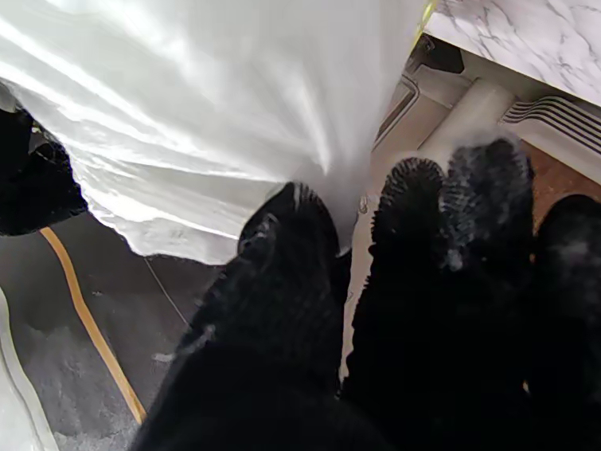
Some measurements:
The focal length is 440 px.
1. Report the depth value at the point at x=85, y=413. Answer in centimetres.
about 73.0 centimetres
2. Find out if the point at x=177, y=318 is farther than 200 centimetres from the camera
no
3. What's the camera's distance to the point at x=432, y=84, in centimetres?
about 53.3 centimetres
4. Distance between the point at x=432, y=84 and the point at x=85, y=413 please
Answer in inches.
about 28.1 inches
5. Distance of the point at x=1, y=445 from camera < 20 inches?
no
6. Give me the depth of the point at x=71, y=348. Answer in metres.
about 0.786 metres
